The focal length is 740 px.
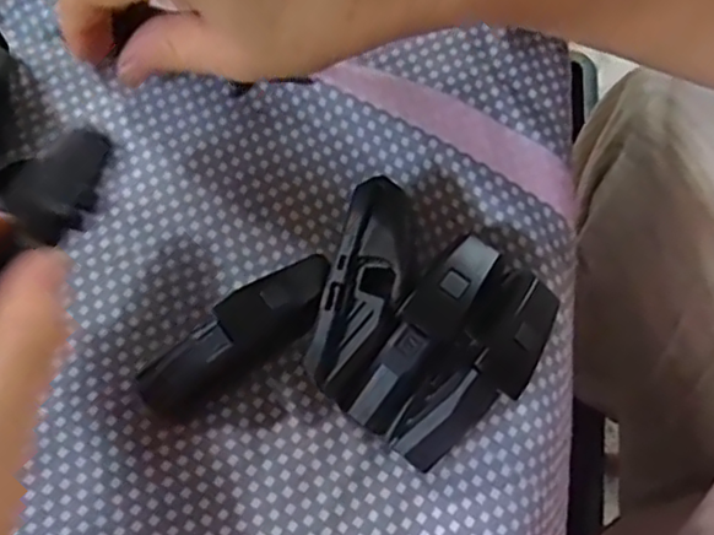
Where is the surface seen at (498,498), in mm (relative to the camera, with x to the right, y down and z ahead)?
(45, 73, 235)

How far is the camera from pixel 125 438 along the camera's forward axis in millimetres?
237

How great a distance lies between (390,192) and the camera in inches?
9.71

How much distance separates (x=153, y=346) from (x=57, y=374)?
32 millimetres

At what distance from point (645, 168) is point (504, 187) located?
0.402 feet

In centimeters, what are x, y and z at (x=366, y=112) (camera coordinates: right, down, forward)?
(0.3, -5.6, 26.9)

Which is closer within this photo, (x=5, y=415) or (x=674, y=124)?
(x=5, y=415)

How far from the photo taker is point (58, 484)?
232mm

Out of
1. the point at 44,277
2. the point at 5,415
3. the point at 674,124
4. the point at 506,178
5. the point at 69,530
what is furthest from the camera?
the point at 674,124

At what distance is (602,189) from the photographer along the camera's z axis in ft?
1.260

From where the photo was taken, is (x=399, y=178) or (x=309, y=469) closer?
(x=309, y=469)

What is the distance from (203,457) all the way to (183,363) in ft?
0.102

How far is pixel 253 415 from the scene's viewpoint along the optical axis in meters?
0.240

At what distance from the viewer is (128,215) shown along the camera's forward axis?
0.853 ft

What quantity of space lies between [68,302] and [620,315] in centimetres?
27.5

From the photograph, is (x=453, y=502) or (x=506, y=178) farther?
(x=506, y=178)

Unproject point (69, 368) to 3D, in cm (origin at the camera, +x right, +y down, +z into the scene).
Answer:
(-9.5, 3.3, 24.4)

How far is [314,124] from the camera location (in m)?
0.271

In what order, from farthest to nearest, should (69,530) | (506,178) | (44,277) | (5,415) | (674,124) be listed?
1. (674,124)
2. (506,178)
3. (69,530)
4. (44,277)
5. (5,415)

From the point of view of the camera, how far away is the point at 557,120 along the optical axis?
10.85 inches

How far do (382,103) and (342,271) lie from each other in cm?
7.1

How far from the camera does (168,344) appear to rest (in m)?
0.248

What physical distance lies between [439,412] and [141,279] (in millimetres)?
111
